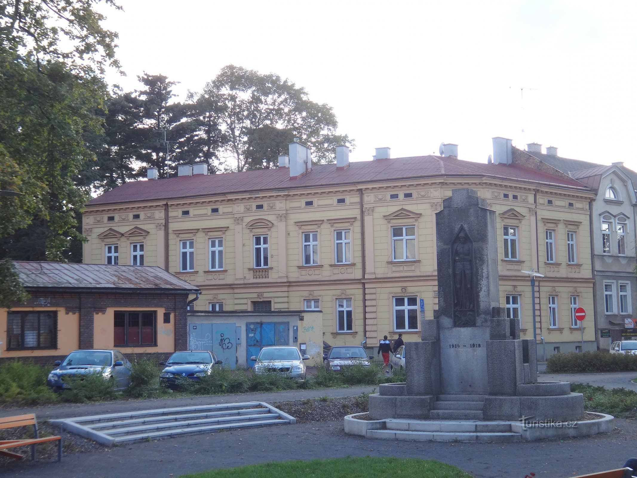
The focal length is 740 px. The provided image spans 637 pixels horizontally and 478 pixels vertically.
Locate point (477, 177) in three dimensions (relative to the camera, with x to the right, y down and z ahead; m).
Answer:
(8.76, -3.35, 40.66)

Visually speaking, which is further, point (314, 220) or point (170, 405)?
point (314, 220)

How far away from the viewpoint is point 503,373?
14.1 meters

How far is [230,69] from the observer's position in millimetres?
59188

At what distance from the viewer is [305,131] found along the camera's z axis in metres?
58.4

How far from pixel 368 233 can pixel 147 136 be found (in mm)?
26701

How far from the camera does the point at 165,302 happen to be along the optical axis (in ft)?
106

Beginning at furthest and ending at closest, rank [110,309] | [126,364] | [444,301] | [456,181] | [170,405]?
[456,181] → [110,309] → [126,364] → [170,405] → [444,301]

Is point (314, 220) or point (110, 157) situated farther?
point (110, 157)

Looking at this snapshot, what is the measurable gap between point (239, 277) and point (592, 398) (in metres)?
28.6

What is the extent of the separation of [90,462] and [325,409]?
6637 mm

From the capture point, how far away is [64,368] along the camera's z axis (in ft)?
72.7

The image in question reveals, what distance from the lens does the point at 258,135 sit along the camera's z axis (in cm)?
5691

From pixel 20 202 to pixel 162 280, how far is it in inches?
601

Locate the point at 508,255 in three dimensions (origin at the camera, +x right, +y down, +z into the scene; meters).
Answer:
(10.80, 0.94, 42.16)

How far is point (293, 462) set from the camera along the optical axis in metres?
10.9

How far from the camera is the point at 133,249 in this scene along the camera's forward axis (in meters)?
47.2

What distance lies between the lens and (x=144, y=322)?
31719mm

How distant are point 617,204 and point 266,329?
25.2m

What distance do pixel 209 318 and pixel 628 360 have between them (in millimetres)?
19149

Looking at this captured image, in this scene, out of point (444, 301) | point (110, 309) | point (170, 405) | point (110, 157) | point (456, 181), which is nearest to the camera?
point (444, 301)

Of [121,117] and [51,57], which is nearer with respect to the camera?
[51,57]

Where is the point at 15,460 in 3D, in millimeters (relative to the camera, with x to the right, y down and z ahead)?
(-4917, 3594, 12031)
